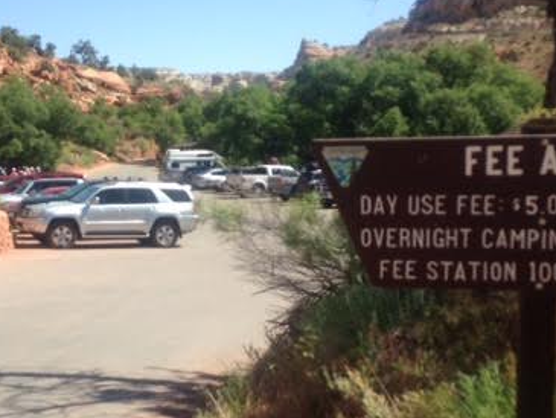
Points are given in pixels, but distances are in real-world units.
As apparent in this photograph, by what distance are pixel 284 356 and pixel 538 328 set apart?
3543mm

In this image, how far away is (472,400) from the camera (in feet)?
14.4

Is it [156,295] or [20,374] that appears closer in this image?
[20,374]

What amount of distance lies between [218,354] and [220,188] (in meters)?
40.8

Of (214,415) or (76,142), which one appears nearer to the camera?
(214,415)

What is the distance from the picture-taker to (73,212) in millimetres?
25896

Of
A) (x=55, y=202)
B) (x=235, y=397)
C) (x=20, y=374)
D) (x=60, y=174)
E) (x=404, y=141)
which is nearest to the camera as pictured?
(x=404, y=141)

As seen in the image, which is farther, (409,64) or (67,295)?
(409,64)

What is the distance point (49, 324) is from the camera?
41.7 ft

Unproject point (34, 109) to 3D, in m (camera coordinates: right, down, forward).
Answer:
(-16.17, -6.62, 67.16)

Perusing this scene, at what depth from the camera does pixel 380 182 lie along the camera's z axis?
3796 mm

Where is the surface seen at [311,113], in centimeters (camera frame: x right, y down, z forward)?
(187, -534, 5715)

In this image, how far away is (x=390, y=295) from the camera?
242 inches

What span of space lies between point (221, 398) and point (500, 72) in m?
45.4

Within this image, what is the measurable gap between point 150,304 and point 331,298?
27.9ft

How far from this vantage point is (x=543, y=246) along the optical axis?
11.7 ft

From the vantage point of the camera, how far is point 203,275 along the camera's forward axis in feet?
63.2

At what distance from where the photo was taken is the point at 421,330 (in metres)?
5.63

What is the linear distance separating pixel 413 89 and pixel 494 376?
43.7m

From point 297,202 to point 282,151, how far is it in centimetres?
6098

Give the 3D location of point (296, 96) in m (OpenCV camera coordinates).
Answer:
(1.06, -6.50, 59.18)

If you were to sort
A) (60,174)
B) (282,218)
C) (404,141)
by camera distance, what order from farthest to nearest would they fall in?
(60,174), (282,218), (404,141)

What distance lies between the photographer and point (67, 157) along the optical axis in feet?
247
